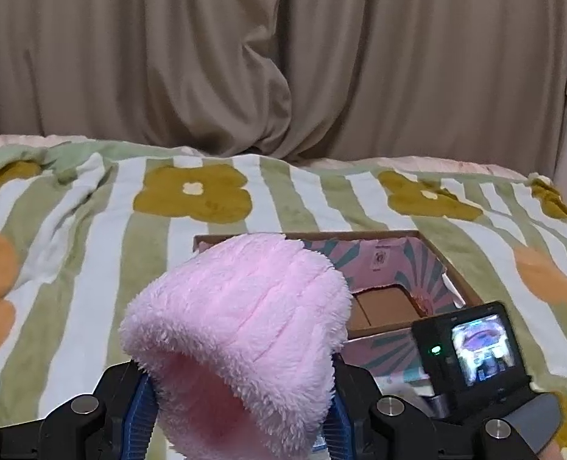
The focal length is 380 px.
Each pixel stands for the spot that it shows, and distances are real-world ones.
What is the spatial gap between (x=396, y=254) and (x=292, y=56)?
2.222ft

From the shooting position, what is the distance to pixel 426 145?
3.866 ft

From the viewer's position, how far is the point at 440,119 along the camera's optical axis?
1.141 metres

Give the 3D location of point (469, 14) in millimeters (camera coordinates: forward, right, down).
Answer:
(970, 627, -696)

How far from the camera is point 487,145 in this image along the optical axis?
1192mm

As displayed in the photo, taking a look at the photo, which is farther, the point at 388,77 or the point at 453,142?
the point at 453,142

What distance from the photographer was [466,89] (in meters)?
1.098

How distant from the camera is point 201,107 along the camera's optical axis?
94.8 centimetres

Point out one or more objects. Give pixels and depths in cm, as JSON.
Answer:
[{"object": "fluffy pink hat", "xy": [238, 348], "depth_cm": 8.1}, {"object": "bed", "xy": [68, 257], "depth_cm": 53.6}, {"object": "box", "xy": [409, 257], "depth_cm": 52.6}]

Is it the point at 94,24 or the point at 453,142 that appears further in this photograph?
the point at 453,142

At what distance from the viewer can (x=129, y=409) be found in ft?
0.238

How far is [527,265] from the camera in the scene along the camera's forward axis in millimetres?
572

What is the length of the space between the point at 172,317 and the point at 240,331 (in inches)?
0.66

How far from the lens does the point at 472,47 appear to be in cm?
102.8

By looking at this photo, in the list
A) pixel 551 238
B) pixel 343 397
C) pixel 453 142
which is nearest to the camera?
pixel 343 397

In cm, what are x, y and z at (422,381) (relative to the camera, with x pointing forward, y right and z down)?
(41.1, 17.5, 18.2)

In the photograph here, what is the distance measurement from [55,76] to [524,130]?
1612 millimetres

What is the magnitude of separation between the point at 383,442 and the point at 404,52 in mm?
1202
